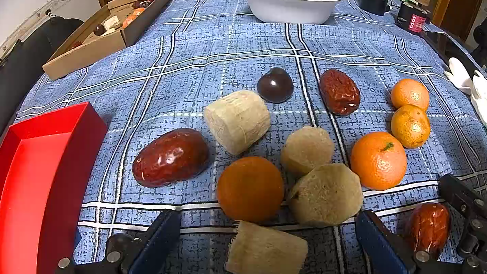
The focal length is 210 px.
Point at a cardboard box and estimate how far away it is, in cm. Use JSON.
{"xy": [110, 30], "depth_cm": 21.7}
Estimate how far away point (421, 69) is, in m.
0.204
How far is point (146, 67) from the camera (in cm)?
19.6
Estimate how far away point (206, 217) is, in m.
0.111
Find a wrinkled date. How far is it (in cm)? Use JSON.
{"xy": [339, 91], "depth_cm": 14.0}
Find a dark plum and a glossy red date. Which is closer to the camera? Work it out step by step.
Dark plum: at (275, 85), depth ~ 14.9 cm
Glossy red date: at (171, 157), depth ~ 10.6 cm
Depths: 10.6 < 14.9
Answer: glossy red date
